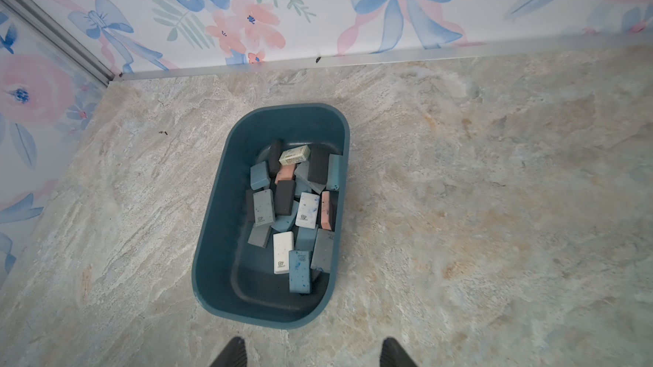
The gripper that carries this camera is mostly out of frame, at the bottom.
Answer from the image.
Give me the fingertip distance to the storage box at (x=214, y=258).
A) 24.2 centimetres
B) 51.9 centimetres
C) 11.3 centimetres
A) 24.2 centimetres
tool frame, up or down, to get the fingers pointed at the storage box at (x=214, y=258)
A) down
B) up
A) down
